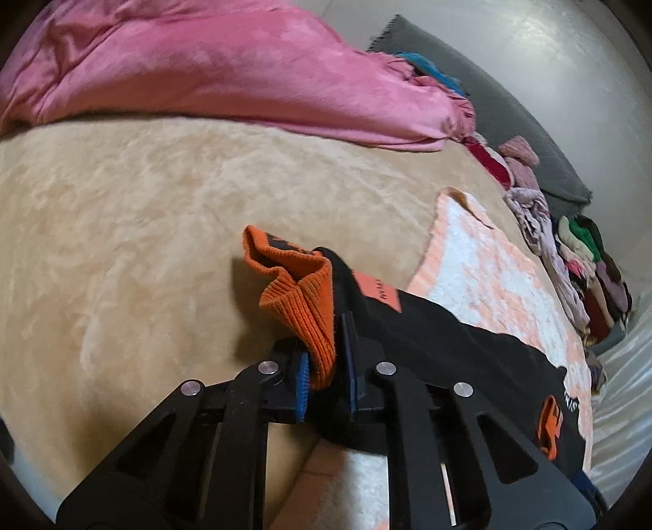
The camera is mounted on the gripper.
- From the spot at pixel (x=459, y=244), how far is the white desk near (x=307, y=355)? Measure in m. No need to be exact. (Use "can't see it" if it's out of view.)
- can't see it
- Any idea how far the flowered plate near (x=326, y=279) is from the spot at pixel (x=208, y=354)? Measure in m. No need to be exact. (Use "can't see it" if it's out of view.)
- can't see it
- Which is the more faraway one, the beige bed cover near (x=122, y=224) or the spot at pixel (x=296, y=439)? (Use "can't see it" if it's out of view.)
- The beige bed cover near (x=122, y=224).
